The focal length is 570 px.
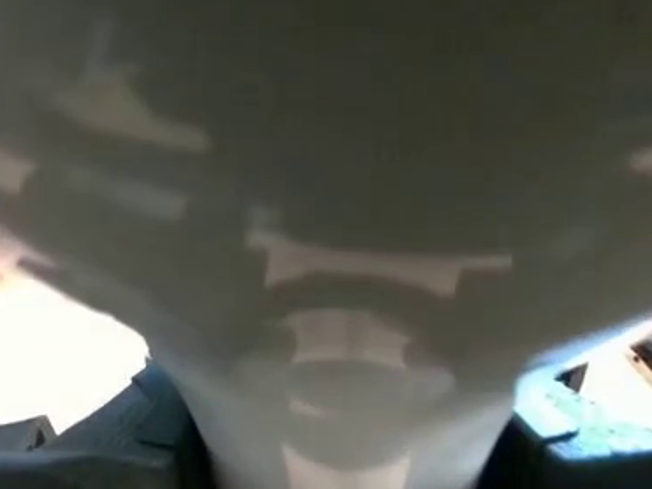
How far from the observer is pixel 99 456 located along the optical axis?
3.8 cm

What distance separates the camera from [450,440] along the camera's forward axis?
0.211 feet

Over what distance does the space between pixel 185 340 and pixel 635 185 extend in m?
0.04

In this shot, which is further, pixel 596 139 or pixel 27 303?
pixel 27 303

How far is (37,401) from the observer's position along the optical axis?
392 mm

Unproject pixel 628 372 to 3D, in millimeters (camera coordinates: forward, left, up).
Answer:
(426, -212, -90)

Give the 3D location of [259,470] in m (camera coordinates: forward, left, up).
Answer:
(0.066, 0.008, -0.026)

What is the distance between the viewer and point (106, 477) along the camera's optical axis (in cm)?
3.8

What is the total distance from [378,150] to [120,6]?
2.3cm

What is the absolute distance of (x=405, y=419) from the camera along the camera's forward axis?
6.2 cm

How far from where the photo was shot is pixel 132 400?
6.7cm

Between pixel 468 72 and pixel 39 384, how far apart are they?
0.44m

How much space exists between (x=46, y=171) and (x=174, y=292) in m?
0.02

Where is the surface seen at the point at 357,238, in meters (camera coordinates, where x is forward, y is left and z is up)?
(0.051, -0.003, 0.001)

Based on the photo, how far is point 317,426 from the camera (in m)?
0.06

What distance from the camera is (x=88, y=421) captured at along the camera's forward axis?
0.06 m

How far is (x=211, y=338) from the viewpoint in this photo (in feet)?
0.19

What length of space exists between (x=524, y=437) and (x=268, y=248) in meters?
0.04

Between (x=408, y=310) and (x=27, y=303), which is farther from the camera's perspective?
(x=27, y=303)
